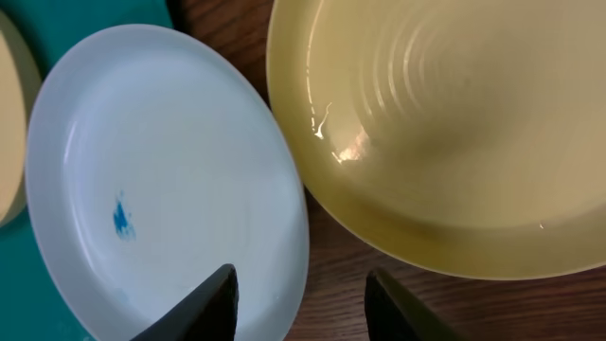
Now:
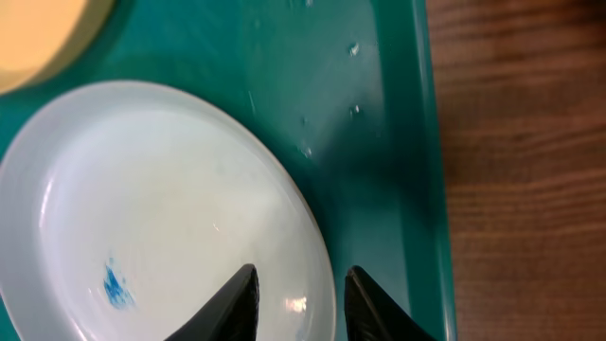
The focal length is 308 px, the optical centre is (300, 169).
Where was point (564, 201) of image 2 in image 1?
[342, 304]
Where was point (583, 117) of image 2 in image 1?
[342, 249]
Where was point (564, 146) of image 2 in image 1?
[335, 267]
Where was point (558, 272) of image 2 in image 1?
out of view
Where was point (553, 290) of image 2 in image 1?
out of view
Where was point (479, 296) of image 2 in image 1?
out of view
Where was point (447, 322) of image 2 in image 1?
out of view
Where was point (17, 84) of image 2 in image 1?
out of view
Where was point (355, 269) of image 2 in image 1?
on the gripper
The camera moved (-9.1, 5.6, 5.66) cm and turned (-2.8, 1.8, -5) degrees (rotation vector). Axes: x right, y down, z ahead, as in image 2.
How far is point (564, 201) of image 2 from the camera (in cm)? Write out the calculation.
Match in image 1: (342, 304)
Lens distortion: small
Corrected for the turn = (342, 304) rotated by (2.8, -1.8, 5) degrees = (320, 289)
Parallax in x = 320 - 564 = -244 px
Pixels from centre = 320 - 300 = 20 px
Depth = (focal length · move right - pixels from centre · move ahead) / parallax = (308 · (-9.1) - 20 · 5.66) / (-244) = (-2802.8 - 113.2) / (-244) = -2916 / (-244) = 12.0 cm
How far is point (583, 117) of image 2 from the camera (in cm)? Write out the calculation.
Match in image 1: (342, 249)
Lens distortion: small
Corrected for the turn = (342, 249) rotated by (2.8, -1.8, 5) degrees = (325, 236)
Parallax in x = 325 - 583 = -258 px
Pixels from centre = 325 - 300 = 25 px
Depth = (focal length · move right - pixels from centre · move ahead) / parallax = (308 · (-9.1) - 25 · 5.66) / (-258) = (-2802.8 - 141.5) / (-258) = -2944.3 / (-258) = 11.4 cm
